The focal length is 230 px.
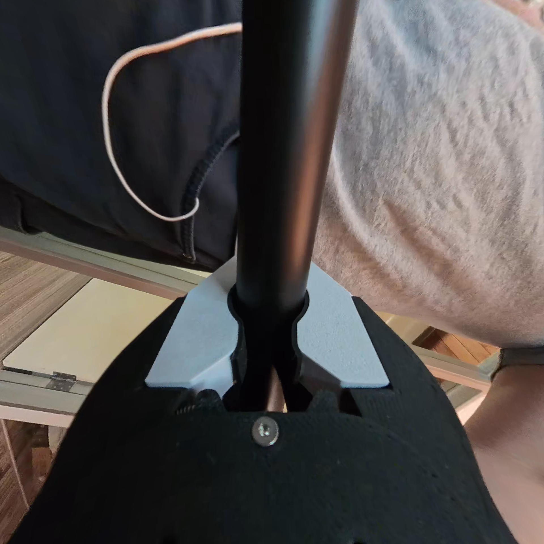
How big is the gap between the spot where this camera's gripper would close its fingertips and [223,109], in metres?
0.123

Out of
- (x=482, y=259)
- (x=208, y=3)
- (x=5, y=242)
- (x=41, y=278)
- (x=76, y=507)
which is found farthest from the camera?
(x=41, y=278)

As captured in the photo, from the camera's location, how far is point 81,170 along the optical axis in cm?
19.3

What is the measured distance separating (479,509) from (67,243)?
984mm

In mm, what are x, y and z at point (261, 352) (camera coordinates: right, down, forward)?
(-4, 32, 92)

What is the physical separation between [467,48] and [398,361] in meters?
0.238

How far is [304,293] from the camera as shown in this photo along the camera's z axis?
0.290 ft

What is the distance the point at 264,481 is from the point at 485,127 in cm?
25.3

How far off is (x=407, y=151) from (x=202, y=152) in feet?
0.532

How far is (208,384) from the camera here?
0.066 m

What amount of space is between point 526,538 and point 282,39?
0.313 metres

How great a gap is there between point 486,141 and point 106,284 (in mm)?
2057

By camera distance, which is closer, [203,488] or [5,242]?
[203,488]

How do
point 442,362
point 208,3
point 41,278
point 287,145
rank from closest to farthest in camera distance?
1. point 287,145
2. point 208,3
3. point 442,362
4. point 41,278

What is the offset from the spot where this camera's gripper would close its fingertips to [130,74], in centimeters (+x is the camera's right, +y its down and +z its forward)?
(-10.3, -13.0, 1.4)

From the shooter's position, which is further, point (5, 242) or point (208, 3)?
point (5, 242)

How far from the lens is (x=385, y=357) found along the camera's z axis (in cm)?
7.0

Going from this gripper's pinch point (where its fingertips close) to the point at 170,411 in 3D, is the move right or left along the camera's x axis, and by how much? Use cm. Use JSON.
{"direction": "left", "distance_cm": 2.5}

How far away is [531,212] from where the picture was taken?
0.590 ft

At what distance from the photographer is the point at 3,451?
4.695 ft

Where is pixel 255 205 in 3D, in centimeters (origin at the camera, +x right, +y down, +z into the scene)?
(-0.5, -2.0, 6.9)

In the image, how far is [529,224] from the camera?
182 millimetres

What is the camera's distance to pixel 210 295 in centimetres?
9.5

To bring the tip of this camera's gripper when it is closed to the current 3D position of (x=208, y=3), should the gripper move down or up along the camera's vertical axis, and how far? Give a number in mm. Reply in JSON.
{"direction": "up", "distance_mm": 177}

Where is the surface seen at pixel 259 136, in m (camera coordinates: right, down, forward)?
(-0.003, -0.036, 0.061)

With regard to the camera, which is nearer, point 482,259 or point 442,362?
point 482,259

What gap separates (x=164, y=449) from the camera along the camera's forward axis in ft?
0.155
